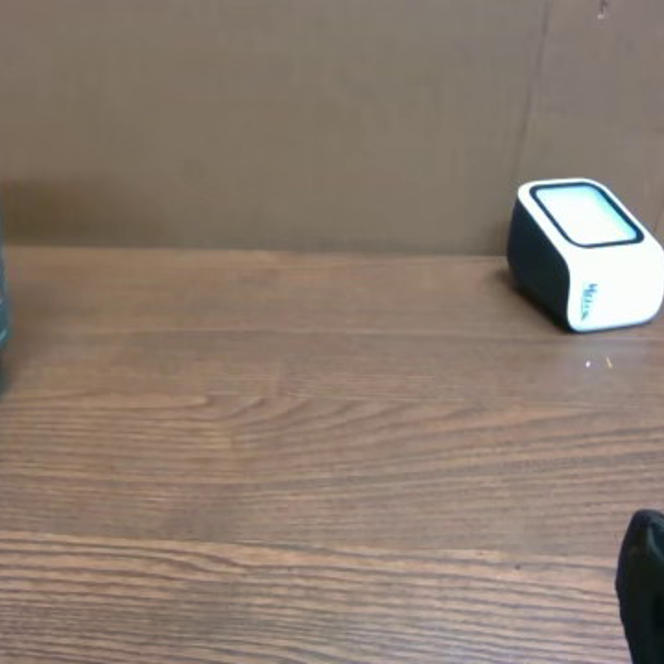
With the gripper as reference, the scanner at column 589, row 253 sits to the right.
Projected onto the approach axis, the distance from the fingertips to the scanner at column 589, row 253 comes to 36.8 cm.
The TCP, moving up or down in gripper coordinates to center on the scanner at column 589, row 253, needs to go 7.4 cm down.
